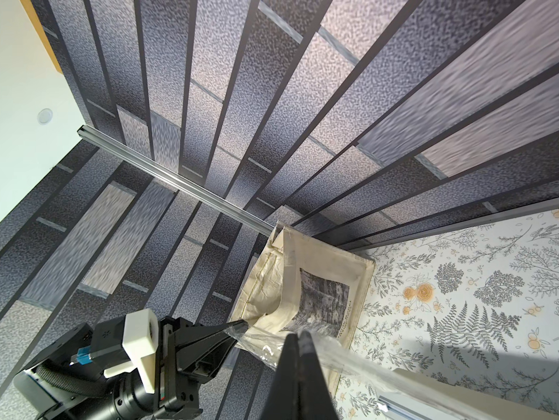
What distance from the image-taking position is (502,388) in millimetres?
323

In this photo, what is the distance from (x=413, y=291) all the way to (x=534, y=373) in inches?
9.25

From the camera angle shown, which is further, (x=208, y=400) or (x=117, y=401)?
(x=208, y=400)

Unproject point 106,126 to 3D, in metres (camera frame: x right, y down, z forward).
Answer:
(-0.525, -0.237, 0.757)

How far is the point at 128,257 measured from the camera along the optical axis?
30.09 inches

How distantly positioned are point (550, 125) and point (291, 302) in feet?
1.67

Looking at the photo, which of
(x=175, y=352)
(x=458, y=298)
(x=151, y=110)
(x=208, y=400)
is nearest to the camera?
(x=175, y=352)

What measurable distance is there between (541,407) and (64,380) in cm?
58.1

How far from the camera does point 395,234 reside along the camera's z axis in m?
0.66

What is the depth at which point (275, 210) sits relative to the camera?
2.729ft

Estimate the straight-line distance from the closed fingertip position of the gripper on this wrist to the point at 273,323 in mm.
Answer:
459

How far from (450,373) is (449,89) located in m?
0.44

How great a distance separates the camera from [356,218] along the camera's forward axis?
2.245ft

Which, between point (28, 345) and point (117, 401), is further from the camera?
point (28, 345)

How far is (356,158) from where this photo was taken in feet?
1.63

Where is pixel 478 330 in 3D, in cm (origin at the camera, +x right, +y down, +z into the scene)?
(34.6, 19.5, 38.2)

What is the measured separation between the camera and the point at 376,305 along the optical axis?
60.6 centimetres

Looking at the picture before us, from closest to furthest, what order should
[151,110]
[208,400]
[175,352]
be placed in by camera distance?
1. [175,352]
2. [151,110]
3. [208,400]

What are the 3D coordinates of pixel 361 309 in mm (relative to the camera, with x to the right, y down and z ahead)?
(235, 263, 648)

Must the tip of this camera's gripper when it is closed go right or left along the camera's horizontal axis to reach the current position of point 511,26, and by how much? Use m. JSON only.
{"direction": "right", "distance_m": 0.258}

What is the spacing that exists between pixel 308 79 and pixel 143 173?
0.69 meters

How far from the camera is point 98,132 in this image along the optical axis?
79.8 centimetres

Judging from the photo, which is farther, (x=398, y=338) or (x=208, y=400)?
(x=208, y=400)

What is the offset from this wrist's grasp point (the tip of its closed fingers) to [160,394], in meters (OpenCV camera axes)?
(-0.133, 0.133, 0.164)

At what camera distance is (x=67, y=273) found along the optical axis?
27.35 inches

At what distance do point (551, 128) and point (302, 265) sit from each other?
0.49 meters

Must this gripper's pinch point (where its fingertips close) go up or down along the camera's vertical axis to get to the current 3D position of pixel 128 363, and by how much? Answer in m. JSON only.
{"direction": "down", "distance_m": 0.092}
